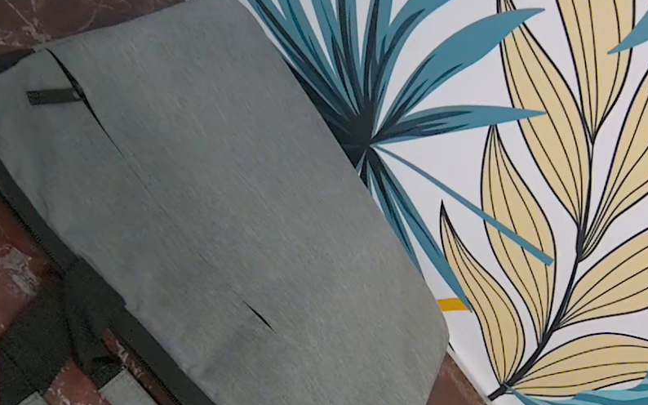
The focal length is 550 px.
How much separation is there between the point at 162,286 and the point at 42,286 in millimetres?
69

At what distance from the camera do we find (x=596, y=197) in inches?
20.76

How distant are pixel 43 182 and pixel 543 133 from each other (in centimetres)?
41.5

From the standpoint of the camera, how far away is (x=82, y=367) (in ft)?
1.029

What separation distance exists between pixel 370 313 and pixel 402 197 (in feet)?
0.485

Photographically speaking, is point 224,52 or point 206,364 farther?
point 224,52

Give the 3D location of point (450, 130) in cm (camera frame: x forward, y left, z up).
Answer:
(54.6, -12.3, 6.1)

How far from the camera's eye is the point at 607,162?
0.510m

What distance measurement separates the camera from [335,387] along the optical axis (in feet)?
1.376

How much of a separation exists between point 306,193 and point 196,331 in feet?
0.586

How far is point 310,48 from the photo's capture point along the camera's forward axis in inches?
21.92

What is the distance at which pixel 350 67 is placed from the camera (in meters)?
0.551

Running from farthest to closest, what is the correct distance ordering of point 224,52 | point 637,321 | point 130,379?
point 637,321, point 224,52, point 130,379

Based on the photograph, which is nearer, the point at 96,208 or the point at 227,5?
the point at 96,208

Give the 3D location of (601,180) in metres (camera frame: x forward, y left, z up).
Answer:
(0.518, -0.259, 0.016)

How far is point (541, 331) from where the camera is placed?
2.032 ft

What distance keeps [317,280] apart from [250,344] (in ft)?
0.317

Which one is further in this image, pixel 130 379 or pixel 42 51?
pixel 42 51

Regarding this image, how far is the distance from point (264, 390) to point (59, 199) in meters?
0.172

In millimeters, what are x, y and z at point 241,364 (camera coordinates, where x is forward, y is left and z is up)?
(362, 56, -104)

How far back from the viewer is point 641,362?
593mm

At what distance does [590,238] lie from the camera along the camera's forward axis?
549mm

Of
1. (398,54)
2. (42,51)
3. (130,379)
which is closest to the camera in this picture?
(130,379)
